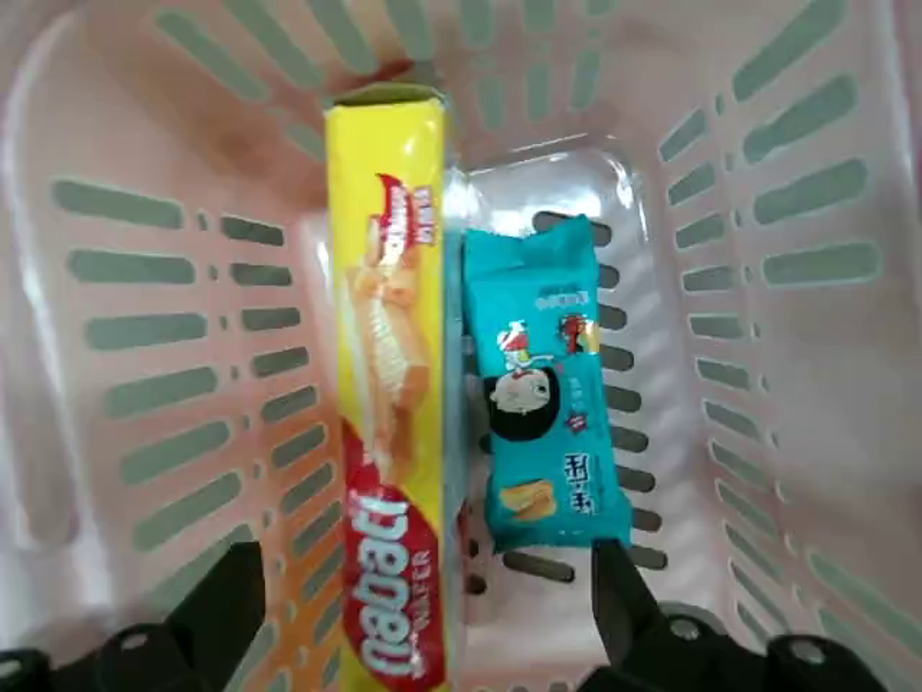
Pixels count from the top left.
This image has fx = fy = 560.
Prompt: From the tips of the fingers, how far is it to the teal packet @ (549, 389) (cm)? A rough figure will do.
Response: The teal packet @ (549, 389) is 8 centimetres away.

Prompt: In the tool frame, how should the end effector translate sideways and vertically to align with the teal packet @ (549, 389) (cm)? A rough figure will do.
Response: Go 4 centimetres right and 3 centimetres up.

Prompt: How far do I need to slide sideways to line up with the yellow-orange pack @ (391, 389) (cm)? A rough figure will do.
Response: 1 centimetre to the left, roughly.

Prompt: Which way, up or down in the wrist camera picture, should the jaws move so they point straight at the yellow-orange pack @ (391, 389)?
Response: Up, in the image.

